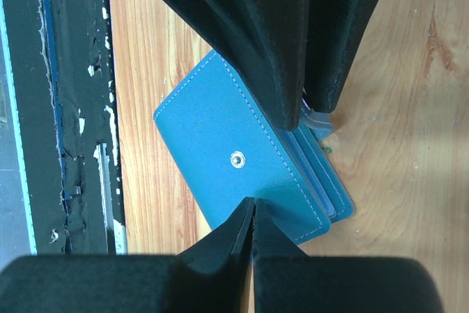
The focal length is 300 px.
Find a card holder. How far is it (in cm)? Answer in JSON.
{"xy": [242, 159], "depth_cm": 15.2}
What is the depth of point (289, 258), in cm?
3.4
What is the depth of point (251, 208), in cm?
12.8
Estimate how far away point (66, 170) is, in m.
0.250
